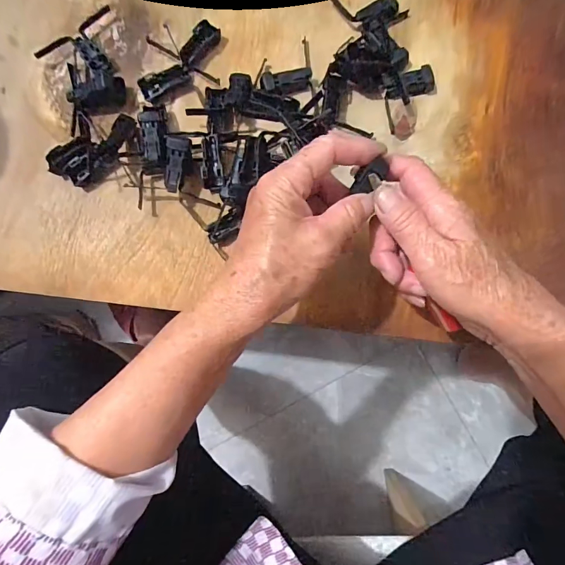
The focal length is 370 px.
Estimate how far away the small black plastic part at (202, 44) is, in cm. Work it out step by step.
Endpoints: (213, 25), (184, 66)
Physical size ~ 4.9 cm
Size in the image = sqrt((213 - 184)**2 + (66 - 25)**2) = 50 px
Depth = focal length * physical size / size in the image = 370 * 4.9 / 50 = 36.3 cm
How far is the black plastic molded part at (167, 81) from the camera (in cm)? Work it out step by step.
Endpoints: (141, 93), (189, 70)
Physical size ~ 5.1 cm
Size in the image = sqrt((189 - 141)**2 + (93 - 70)**2) = 53 px
Depth = focal length * physical size / size in the image = 370 * 5.1 / 53 = 35.6 cm
